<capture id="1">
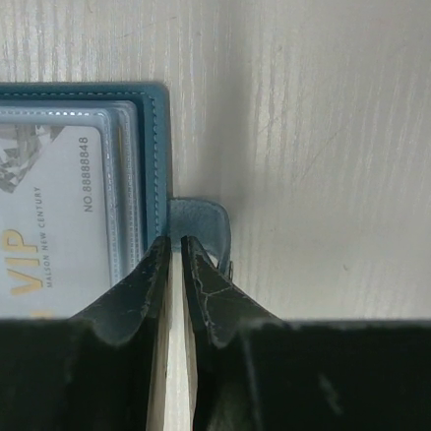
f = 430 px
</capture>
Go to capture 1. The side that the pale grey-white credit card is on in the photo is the left.
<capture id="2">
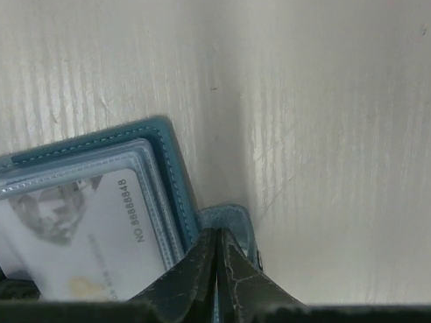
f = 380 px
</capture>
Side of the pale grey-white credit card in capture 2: left.
